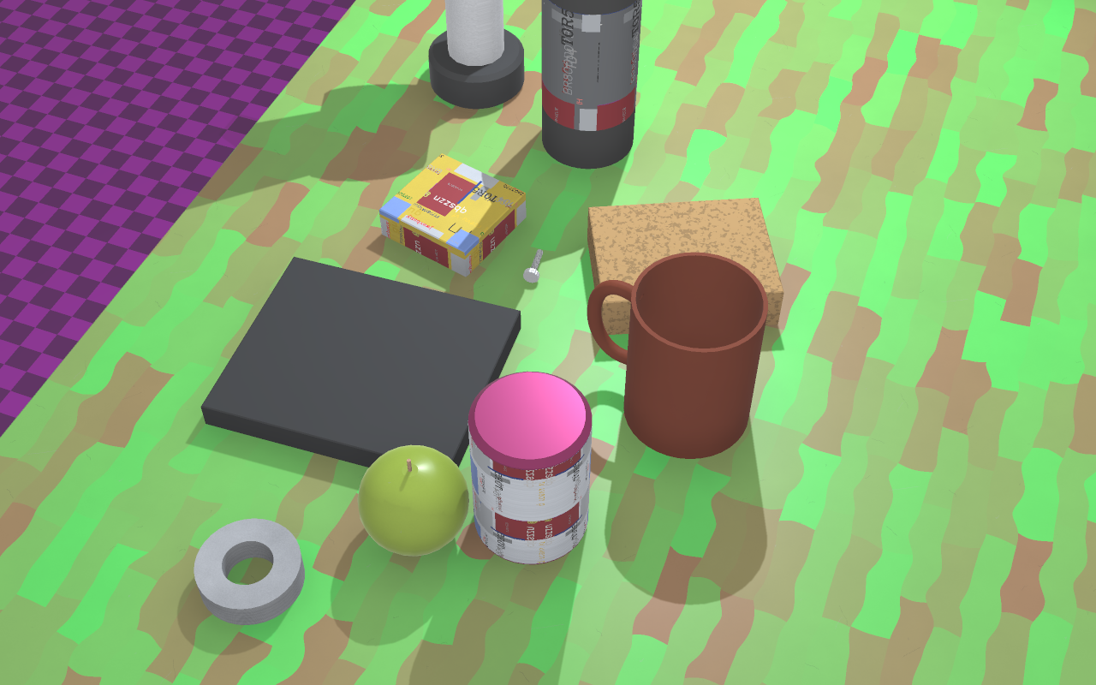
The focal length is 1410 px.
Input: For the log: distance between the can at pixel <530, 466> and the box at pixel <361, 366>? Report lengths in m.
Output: 0.210 meters.
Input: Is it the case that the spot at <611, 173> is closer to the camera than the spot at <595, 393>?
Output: No.
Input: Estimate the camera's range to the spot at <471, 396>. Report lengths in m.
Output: 0.959 meters.
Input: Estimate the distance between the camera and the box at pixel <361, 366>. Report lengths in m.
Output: 0.976 meters.
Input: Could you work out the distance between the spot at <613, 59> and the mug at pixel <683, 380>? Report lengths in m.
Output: 0.298 meters.
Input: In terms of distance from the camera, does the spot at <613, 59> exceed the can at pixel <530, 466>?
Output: Yes.
